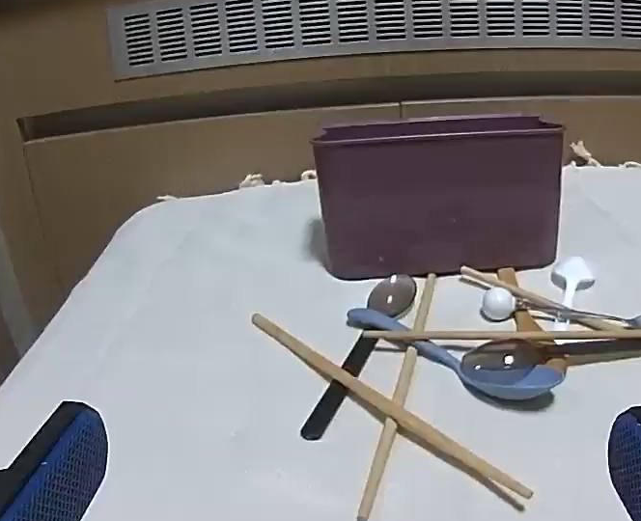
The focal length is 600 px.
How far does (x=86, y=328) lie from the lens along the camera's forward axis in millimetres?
419

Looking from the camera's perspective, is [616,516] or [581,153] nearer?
[616,516]

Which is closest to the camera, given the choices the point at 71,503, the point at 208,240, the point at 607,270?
the point at 71,503

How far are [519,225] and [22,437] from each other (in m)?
0.369

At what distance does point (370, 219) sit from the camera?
428mm

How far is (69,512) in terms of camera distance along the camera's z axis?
0.316ft

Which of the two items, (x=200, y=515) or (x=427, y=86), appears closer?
(x=200, y=515)

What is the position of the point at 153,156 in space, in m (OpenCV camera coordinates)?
(-0.188, -0.114, 0.638)

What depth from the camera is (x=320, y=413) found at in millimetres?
320

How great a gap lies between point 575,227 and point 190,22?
0.429 metres

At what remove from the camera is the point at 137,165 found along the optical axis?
2.112 feet

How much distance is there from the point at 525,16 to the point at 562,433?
0.434 metres

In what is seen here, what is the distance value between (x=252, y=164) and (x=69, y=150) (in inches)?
8.71

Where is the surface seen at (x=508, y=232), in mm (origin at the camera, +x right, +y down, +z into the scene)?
(139, -20, 426)

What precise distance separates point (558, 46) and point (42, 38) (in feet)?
1.842

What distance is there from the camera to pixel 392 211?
0.424 m

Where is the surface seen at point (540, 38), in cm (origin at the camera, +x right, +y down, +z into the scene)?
(22.4, -22.7, 54.8)

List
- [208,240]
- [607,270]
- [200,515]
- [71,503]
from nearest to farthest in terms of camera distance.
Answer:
[71,503]
[200,515]
[607,270]
[208,240]

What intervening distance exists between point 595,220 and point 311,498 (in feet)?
1.258

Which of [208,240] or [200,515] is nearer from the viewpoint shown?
[200,515]

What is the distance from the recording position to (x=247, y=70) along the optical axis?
23.12 inches

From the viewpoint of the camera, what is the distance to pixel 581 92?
22.68 inches

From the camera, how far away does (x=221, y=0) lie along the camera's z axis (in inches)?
21.90
